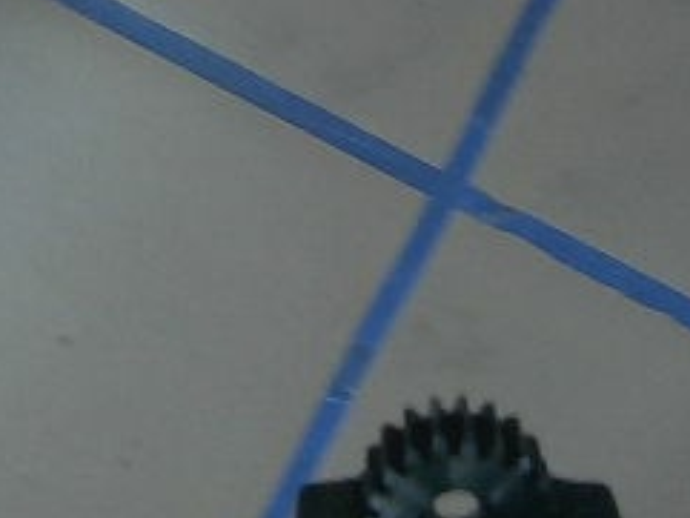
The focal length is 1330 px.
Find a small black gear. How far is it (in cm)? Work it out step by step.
Position in the image: (453, 487)
Edge pixels: (365, 506), (545, 506)
Size in the image = 545 - 365 = 180 px
Physical size ≈ 2.0 cm
Distance from the camera = focal length × physical size / size in the image = 1330 × 2.0 / 180 = 14.8 cm
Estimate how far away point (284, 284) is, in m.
0.47
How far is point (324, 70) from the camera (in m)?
0.46
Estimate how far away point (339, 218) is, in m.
0.46
